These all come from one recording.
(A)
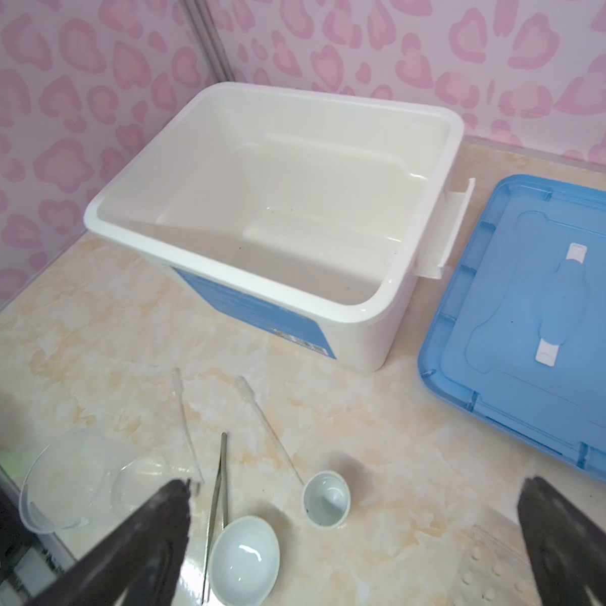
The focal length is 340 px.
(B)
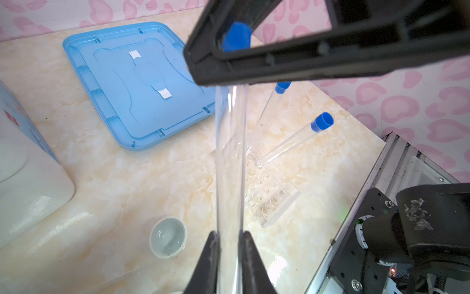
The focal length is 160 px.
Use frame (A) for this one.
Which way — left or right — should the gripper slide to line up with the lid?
right
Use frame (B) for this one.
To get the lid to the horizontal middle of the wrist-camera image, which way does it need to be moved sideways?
right
